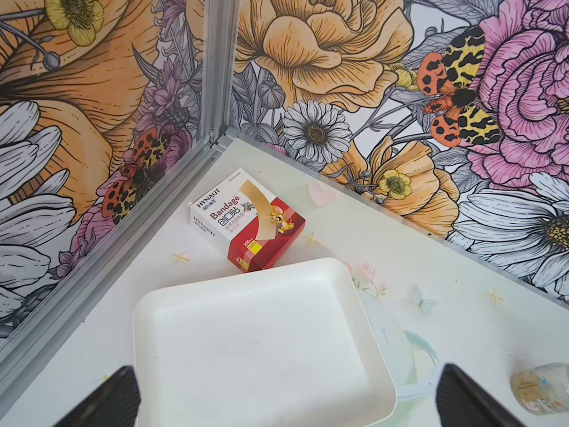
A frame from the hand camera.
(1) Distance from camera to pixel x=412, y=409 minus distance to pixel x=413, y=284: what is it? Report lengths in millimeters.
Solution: About -107mm
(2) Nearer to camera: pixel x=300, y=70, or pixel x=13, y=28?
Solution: Pixel x=13, y=28
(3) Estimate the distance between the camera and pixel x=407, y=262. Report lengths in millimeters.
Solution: About 511mm
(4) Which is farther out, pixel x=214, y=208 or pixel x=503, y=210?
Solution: Pixel x=503, y=210
